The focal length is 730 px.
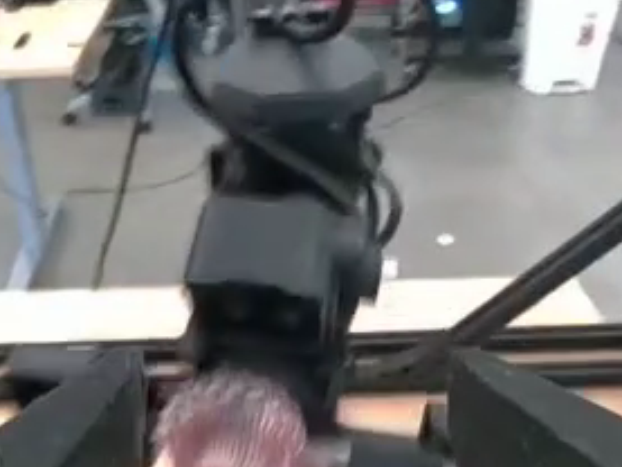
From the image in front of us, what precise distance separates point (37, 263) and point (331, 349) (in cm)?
224.8

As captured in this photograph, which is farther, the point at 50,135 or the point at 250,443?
the point at 50,135

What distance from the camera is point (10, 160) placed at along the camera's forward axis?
218.9cm

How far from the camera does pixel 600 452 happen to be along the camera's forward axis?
0.244 ft

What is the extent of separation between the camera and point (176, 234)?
253.5 centimetres

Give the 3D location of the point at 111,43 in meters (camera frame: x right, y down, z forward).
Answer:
(-0.641, -0.605, 2.281)

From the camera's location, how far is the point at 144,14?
3.052 meters

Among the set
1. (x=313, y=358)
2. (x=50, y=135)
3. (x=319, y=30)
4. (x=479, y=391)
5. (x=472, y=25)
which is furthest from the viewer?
(x=472, y=25)

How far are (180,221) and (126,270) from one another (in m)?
0.350

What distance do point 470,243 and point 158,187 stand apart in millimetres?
1198

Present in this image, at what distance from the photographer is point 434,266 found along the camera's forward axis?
234.2 cm

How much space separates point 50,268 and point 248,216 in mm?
2235

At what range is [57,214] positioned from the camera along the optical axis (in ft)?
8.532

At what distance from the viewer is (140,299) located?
789mm

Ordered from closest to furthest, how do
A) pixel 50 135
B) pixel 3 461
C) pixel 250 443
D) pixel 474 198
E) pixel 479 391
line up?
pixel 3 461 → pixel 479 391 → pixel 250 443 → pixel 474 198 → pixel 50 135

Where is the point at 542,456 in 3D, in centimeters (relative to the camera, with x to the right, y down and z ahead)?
(2.5, 2.5, 8.2)

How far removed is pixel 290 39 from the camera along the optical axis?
0.275 metres

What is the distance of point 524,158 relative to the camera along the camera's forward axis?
9.921 ft

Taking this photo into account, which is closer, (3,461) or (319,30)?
(3,461)

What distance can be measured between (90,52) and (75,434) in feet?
6.587

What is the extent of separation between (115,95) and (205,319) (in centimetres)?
194.2

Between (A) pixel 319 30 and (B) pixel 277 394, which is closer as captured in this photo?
(B) pixel 277 394

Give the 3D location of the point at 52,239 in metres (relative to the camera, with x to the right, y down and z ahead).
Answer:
(-0.908, 0.019, 2.468)
